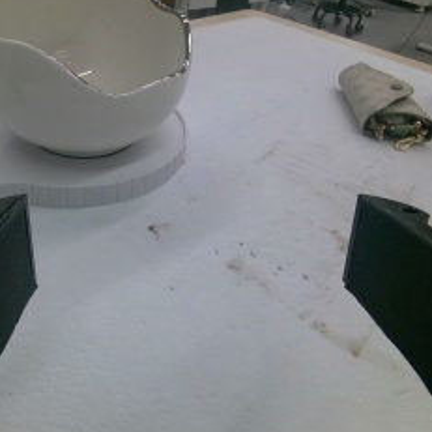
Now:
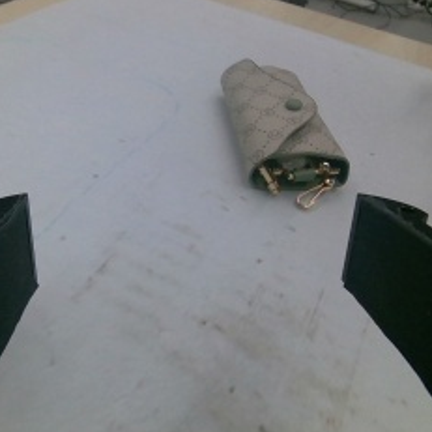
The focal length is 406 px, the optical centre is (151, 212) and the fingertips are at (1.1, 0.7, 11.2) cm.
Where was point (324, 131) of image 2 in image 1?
[417, 106]
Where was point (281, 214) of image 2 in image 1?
[384, 150]
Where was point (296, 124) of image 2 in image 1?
[399, 95]
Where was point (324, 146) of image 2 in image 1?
[417, 112]
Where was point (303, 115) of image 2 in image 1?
[404, 92]
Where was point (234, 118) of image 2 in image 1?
[351, 96]
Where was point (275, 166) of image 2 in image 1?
[382, 122]
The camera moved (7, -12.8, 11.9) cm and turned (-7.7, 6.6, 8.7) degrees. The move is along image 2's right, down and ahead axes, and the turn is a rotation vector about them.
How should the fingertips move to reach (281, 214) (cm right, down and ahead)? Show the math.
Same point in image 1: (384, 150)
Lens distortion: small
With the camera's turn undone = (384, 150) rotated by (7.7, -6.6, -8.7) degrees = (317, 67)
Disparity in y = 67 - 214 = -147 px
Pixels from centre = 67 - 212 = -145 px
Depth = (focal length · move down - pixels from centre · move ahead) / disparity = (406 · (-12.8) - (-145) · 11.9) / (-147) = (-5196.8 - (-1725.5)) / (-147) = -3471.3 / (-147) = 23.6 cm
Right of the camera = (x - centre x) · depth / focal length = (281 - 151) · 23.6 / 406 = 7.6 cm
Down from the camera = (y - centre y) · depth / focal length = (214 - 212) · 23.6 / 406 = 0.1 cm
Offset = (right, down, depth) - fingertips = (7.6, 0.1, 23.6) - (1.1, 0.7, 11.2) = (6.5, -0.6, 12.4) cm
Would the fingertips close on that exact spot? no
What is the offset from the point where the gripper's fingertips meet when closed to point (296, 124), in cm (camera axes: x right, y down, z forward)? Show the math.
Same point in image 1: (399, 95)
Lens distortion: small
With the camera's turn undone = (399, 95) rotated by (7.7, -6.6, -8.7) degrees = (326, 9)
Disparity in y = 9 - 124 = -115 px
Pixels from centre = 9 - 212 = -203 px
Depth = (focal length · move down - pixels from centre · move ahead) / disparity = (406 · (-12.8) - (-203) · 11.9) / (-115) = (-5196.8 - (-2415.7)) / (-115) = -2781.1 / (-115) = 24.2 cm
Right of the camera = (x - centre x) · depth / focal length = (296 - 151) · 24.2 / 406 = 8.6 cm
Down from the camera = (y - centre y) · depth / focal length = (124 - 212) · 24.2 / 406 = -5.2 cm
Offset = (right, down, depth) - fingertips = (8.6, -5.2, 24.2) - (1.1, 0.7, 11.2) = (7.5, -5.9, 13.0) cm
Would the fingertips close on that exact spot? no
